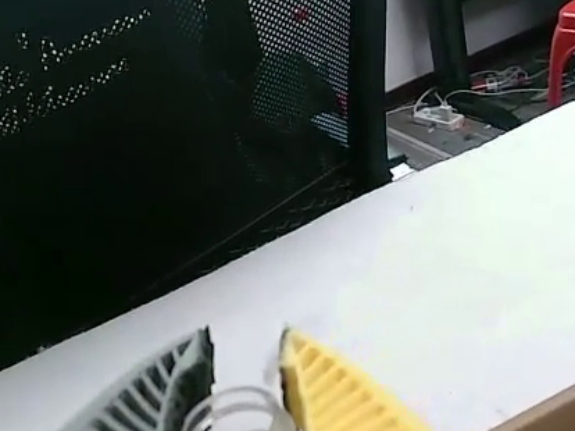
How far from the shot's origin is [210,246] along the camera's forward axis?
56.4cm

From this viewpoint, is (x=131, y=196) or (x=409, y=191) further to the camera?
(x=131, y=196)

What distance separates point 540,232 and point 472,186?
0.209ft

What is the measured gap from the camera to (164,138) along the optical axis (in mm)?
481

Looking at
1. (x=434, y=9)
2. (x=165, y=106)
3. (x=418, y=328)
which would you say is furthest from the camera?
(x=434, y=9)

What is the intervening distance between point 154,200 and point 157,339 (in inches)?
7.85

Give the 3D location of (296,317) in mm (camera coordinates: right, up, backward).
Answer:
(5, -52, -320)

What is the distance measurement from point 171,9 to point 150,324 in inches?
8.04

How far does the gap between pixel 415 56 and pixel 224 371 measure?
209.0 cm

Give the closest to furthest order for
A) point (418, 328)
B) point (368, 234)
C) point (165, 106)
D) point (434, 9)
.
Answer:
1. point (418, 328)
2. point (368, 234)
3. point (165, 106)
4. point (434, 9)

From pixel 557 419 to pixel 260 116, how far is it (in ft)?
1.253

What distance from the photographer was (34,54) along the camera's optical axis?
0.386 meters

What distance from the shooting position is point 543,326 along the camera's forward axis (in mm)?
272

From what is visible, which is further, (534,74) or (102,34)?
(534,74)

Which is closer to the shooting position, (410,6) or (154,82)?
(154,82)

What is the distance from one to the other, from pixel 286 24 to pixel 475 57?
197.0 cm

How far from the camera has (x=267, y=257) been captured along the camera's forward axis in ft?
1.228

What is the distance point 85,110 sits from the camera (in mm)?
436

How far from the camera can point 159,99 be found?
45.7 cm

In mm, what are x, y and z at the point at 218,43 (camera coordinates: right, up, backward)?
(-49, 122, -449)

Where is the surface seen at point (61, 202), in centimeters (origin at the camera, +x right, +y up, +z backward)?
(-17.4, 1.0, -47.7)

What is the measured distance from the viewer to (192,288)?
0.368 metres

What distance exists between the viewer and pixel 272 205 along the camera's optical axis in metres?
0.576
